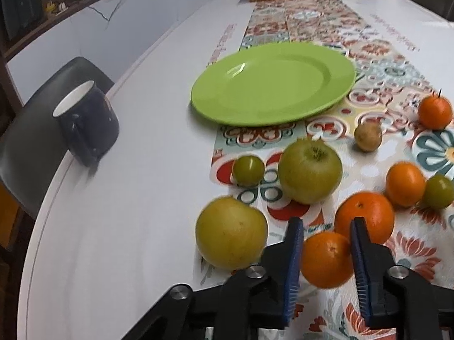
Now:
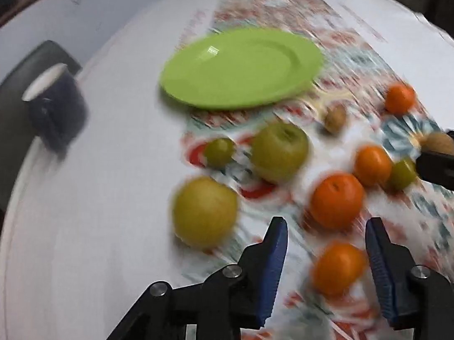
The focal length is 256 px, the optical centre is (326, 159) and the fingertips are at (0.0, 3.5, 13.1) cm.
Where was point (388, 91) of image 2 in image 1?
[422, 104]
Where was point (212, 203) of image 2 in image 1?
[234, 223]
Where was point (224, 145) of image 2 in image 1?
[252, 165]
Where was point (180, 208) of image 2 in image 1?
[204, 228]
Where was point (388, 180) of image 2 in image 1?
[422, 199]
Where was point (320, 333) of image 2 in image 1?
out of view
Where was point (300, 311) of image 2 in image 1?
[324, 335]
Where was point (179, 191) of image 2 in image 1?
[204, 211]
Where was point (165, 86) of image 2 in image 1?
[195, 103]
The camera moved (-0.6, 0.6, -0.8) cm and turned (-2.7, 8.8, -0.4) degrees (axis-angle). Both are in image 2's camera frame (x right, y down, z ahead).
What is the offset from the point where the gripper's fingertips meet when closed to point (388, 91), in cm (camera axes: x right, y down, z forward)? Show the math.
Same point in image 1: (422, 104)
Lens distortion: small
With the camera's turn undone = (422, 104) rotated by (2.7, -8.8, 0.4) degrees = (380, 94)
Shift in x = 380 - 388 = -8 px, too small to triangulate
Depth ~ 27.8 cm
Right of the camera ~ 7.1 cm
Down from the camera ~ -7.8 cm
Offset = (right, down, depth) - fingertips = (7.1, -7.8, 27.8) - (0.0, 3.5, 13.1) = (7.1, -11.3, 14.7) cm
Between the fingers? no
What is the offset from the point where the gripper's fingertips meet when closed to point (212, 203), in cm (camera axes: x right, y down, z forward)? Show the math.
Same point in image 1: (234, 223)
Lens distortion: too large to triangulate
Depth ~ 14.3 cm
Right of the camera ~ -7.0 cm
Down from the camera ~ 2.6 cm
Offset = (right, down, depth) - fingertips = (-7.0, 2.6, 14.3) - (0.0, 3.5, 13.1) = (-7.0, -0.9, 1.2) cm
Between the fingers? no
